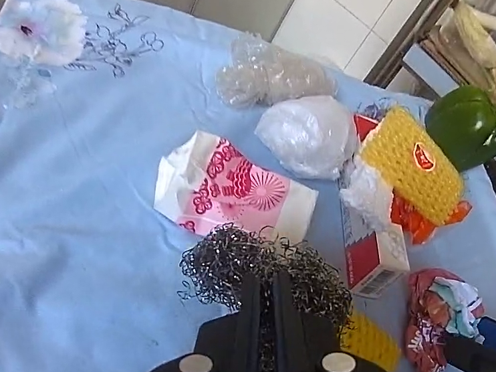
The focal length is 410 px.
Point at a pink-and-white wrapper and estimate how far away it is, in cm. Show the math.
Position in the image: (208, 184)
Edges: (162, 158), (301, 239)
Span in pixels = √((301 − 162)² + (239 − 158)²) = 161 px
Actual span ≈ 9.1 cm
Distance from the camera = focal length × actual span / span in pixels = 410 × 9.1 / 161 = 23.2 cm
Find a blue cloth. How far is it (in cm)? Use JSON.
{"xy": [30, 275], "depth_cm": 17.1}
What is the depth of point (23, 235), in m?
0.182
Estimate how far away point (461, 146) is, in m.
0.383
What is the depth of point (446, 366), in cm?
24.9
